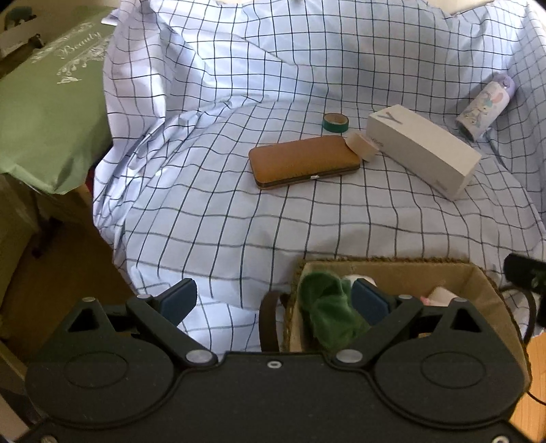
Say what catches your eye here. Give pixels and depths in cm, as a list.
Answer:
- brown woven basket [403,269]: 24.3 cm
- green soft toy [328,307]: 19.2 cm
- checked blue-and-white cloth [307,222]: 28.6 cm
- woven lined basket [485,283]: 20.8 cm

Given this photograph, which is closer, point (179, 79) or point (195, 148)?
point (195, 148)

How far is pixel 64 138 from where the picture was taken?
231 mm

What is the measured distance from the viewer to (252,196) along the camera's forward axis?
0.318 meters

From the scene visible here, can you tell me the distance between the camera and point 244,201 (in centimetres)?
31.3

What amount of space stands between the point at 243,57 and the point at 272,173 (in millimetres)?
286

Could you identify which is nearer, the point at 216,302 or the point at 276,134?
the point at 216,302

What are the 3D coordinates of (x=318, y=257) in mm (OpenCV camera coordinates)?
(45, 37, 262)

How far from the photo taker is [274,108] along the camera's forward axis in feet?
1.527

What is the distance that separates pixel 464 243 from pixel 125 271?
0.481 m

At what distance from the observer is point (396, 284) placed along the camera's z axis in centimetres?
24.7

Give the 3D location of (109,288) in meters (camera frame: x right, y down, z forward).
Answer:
(-0.700, 0.277, 0.882)

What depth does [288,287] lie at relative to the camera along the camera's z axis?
254 millimetres

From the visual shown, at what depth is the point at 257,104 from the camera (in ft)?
1.546

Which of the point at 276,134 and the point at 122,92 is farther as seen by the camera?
the point at 276,134

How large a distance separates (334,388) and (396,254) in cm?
23.8

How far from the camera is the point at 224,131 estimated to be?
404 millimetres

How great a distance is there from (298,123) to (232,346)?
375 millimetres
